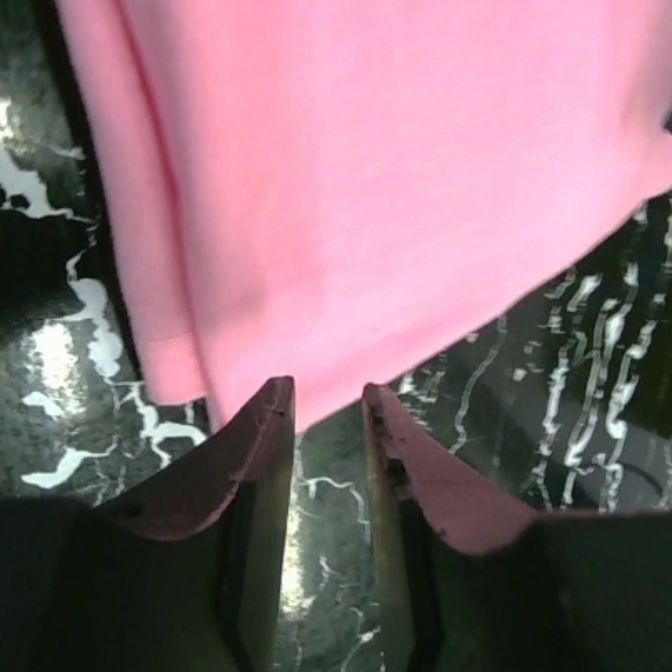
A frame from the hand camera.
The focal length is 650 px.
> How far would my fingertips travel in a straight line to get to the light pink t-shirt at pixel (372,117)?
2.8 inches.
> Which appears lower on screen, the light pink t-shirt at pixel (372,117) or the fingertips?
The fingertips.
